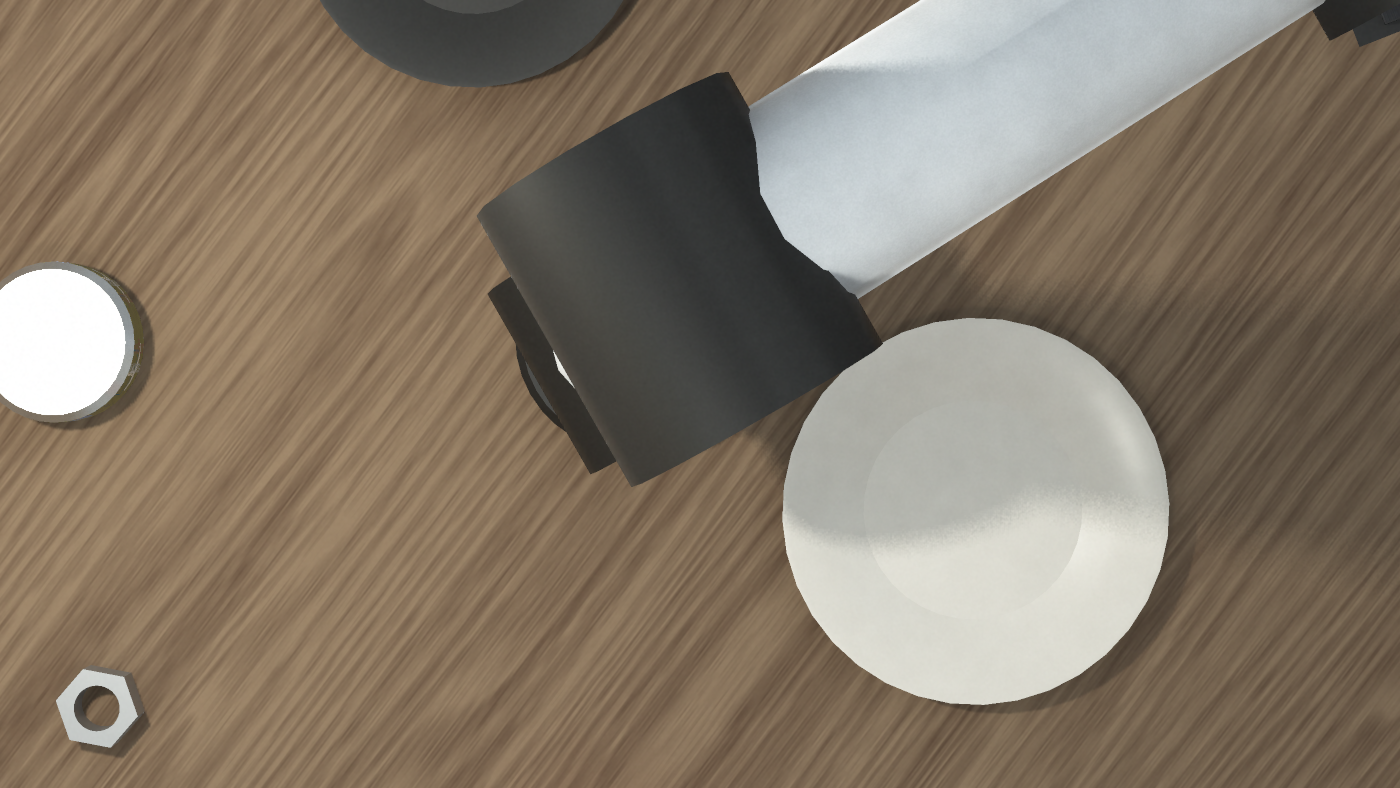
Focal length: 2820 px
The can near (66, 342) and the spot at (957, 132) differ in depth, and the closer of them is the spot at (957, 132).
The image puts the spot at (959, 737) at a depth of 1.5 m.
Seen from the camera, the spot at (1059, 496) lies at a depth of 1.5 m.
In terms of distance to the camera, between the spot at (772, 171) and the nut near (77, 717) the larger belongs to the nut near (77, 717).
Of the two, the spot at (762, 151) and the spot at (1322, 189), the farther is the spot at (1322, 189).
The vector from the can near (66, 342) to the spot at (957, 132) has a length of 0.7 m.
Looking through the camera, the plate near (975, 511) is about 1.5 m away.
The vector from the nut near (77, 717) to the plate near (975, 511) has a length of 0.5 m.
